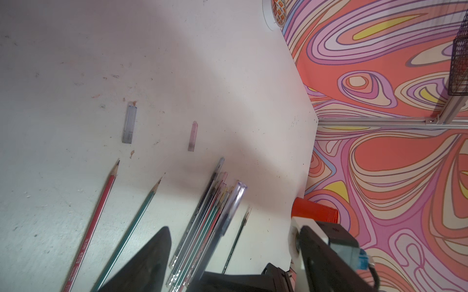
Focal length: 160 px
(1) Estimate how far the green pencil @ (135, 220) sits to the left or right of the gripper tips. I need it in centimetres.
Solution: Left 13.9 centimetres
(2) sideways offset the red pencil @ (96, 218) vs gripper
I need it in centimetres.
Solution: Left 16.6 centimetres
